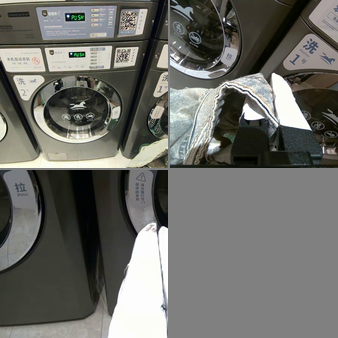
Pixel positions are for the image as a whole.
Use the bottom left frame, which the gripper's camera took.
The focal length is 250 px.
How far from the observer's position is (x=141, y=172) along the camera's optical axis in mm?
526

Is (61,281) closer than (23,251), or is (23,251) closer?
(23,251)

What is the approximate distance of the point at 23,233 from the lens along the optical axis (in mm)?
680

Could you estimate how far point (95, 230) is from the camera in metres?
0.81

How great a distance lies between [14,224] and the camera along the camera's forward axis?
2.175 feet

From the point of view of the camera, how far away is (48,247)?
2.367 feet

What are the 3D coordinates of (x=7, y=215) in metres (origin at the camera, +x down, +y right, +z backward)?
(-0.095, -0.179, -0.659)

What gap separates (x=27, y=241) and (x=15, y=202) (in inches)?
4.60

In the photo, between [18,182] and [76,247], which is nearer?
[18,182]

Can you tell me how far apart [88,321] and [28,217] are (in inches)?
20.17

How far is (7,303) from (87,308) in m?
0.27

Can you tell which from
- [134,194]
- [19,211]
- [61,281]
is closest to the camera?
[134,194]

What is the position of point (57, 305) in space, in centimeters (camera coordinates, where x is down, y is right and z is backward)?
(17.8, -8.7, -91.7)

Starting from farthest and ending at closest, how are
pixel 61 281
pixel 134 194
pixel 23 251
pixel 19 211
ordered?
pixel 61 281
pixel 23 251
pixel 19 211
pixel 134 194

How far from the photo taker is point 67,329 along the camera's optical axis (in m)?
0.98

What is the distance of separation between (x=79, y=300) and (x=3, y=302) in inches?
9.72

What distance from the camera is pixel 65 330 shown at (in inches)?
38.65

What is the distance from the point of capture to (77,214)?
67.7cm

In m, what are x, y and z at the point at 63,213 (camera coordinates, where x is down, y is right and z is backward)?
(-0.101, -0.049, -0.654)

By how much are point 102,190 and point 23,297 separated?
0.47 m

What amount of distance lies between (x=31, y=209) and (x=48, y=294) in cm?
33.8

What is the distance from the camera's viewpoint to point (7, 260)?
74.7cm
